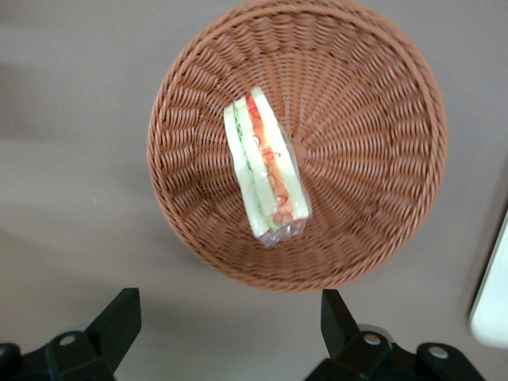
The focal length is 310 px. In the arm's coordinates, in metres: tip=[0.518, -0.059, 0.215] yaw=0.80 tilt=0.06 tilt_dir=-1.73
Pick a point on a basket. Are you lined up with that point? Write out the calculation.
Basket: at (373, 159)
Spot straight below the gripper: (254, 202)
Gap right in the image ≈ 0.133 m
Gap up in the image ≈ 0.053 m
Image right, in the arm's axes = (cos(yaw), sin(yaw)) = (cos(0.80), sin(0.80)) = (0.697, 0.717)
Image up, in the arm's axes = (-sin(yaw), cos(yaw)) = (-0.717, 0.697)
Move = gap right × image right + gap up × image up = 0.133 × (0.697, 0.717) + 0.053 × (-0.717, 0.697) = (0.055, 0.132) m
Goal = tip + move = (0.518, -0.059) + (0.055, 0.132) = (0.573, 0.073) m
Length of the move = √(0.055² + 0.132²) = 0.143 m
Lined up (within 0.02 m)? 0.143 ≥ 0.02, so no
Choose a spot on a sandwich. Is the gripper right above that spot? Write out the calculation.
Sandwich: at (266, 186)
Spot straight below the gripper: (254, 202)
Gap right in the image ≈ 0.017 m
Gap up in the image ≈ 0.040 m
Image right, in the arm's axes = (cos(yaw), sin(yaw)) = (cos(0.80), sin(0.80)) = (0.697, 0.717)
Image up, in the arm's axes = (-sin(yaw), cos(yaw)) = (-0.717, 0.697)
Move = gap right × image right + gap up × image up = 0.017 × (0.697, 0.717) + 0.040 × (-0.717, 0.697) = (-0.017, 0.040) m
Goal = tip + move = (0.518, -0.059) + (-0.017, 0.040) = (0.501, -0.019) m
Length of the move = √((-0.017)² + 0.040²) = 0.043 m
Lined up (within 0.02 m)? 0.043 ≥ 0.02, so no
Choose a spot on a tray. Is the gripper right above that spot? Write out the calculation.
Tray: at (492, 305)
Spot straight below the gripper: (254, 202)
Gap right in the image ≈ 0.297 m
Gap up in the image ≈ -0.134 m
Image right, in the arm's axes = (cos(yaw), sin(yaw)) = (cos(0.80), sin(0.80)) = (0.697, 0.717)
Image up, in the arm's axes = (-sin(yaw), cos(yaw)) = (-0.717, 0.697)
Move = gap right × image right + gap up × image up = 0.297 × (0.697, 0.717) + (-0.134) × (-0.717, 0.697) = (0.303, 0.120) m
Goal = tip + move = (0.518, -0.059) + (0.303, 0.120) = (0.821, 0.061) m
Length of the move = √(0.303² + 0.120²) = 0.326 m
Lined up (within 0.02 m)? 0.326 ≥ 0.02, so no
